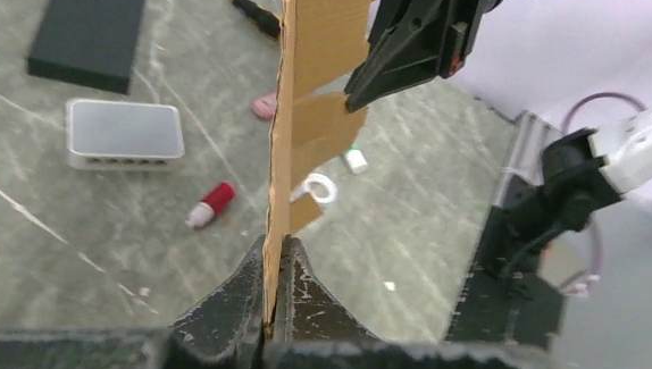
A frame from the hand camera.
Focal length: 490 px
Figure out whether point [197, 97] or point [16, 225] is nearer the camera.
Going with point [16, 225].
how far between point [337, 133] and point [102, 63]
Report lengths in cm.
I get 27.9 cm.
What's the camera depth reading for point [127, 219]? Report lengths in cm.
43.2 cm or so.
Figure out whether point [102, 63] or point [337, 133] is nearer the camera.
Looks like point [337, 133].
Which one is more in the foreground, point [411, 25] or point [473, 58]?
Pretty sure it's point [411, 25].
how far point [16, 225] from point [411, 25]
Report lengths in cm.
The distance is about 34.9 cm.
